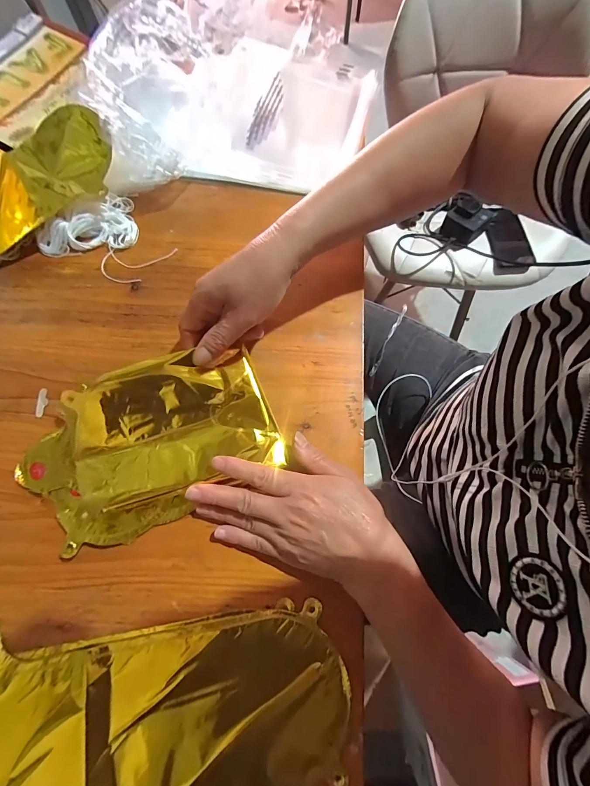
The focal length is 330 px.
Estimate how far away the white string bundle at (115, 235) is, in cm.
36.4
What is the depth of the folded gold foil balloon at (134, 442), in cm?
29.5
